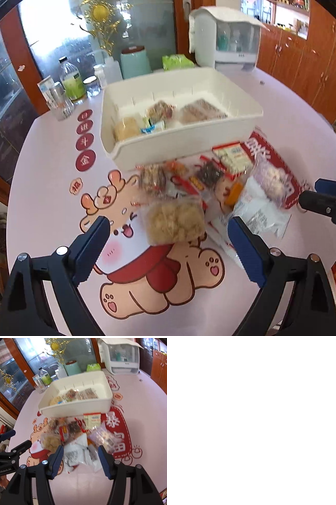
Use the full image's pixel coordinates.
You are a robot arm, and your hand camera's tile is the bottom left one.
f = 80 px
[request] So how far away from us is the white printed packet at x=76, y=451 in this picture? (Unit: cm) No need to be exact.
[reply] Somewhere near 20 cm.
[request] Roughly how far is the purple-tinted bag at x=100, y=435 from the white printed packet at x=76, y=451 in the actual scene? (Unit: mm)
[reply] Best guess: 83 mm.
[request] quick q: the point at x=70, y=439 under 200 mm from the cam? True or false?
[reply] false
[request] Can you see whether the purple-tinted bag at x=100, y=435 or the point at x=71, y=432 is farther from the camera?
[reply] The point at x=71, y=432 lies farther out.
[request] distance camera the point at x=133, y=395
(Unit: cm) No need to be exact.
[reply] Close to 33 cm.
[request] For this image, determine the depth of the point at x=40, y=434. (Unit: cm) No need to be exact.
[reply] I'd estimate 33 cm.
